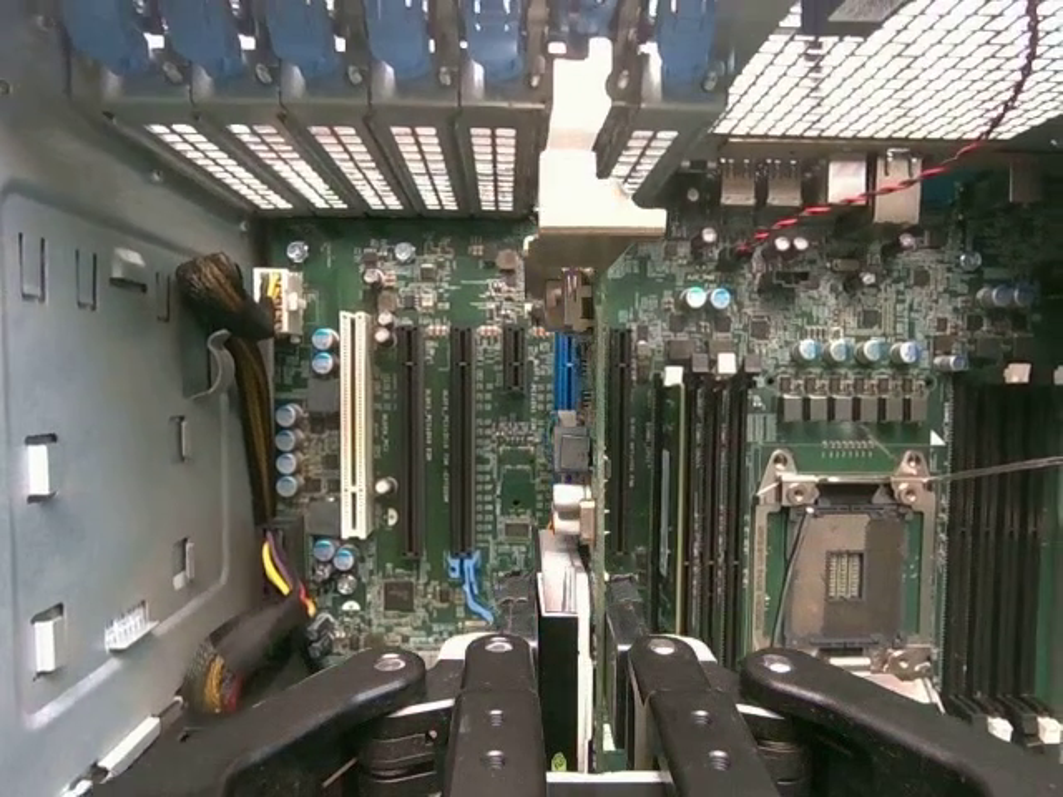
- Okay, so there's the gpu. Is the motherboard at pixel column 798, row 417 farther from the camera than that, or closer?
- farther
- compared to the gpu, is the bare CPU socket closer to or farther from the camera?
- farther
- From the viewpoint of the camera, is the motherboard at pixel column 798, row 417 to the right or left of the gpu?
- right
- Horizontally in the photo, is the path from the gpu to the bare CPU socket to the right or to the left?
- right
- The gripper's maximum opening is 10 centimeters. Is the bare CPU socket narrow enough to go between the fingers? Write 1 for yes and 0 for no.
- 1
